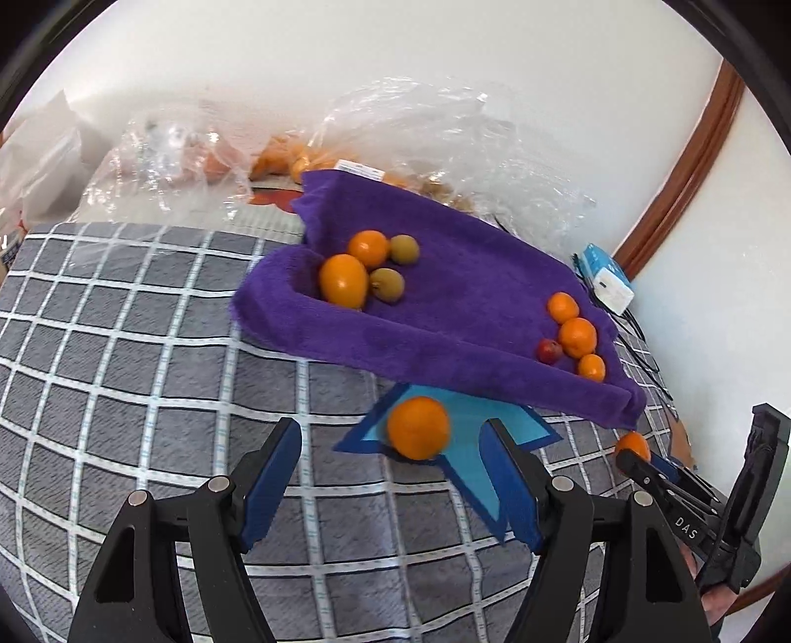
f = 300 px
For the purple towel at [468, 324] to get to the grey checked cloth at [130, 380], it must be dragged across the image to the left.
compared to the grey checked cloth at [130, 380], the brown-green fruit at [385, 280] is more to the right in this shot.
toward the small smooth orange fruit at [418, 425], the camera-relative depth direction for the purple towel at [468, 324]: closer
To place the small smooth orange fruit at [418, 425] at the grey checked cloth at [130, 380], the robot would have to move it horizontally to the left in the image.
Vertical direction in the photo, the small smooth orange fruit at [418, 425] to the purple towel at [468, 324]: up.
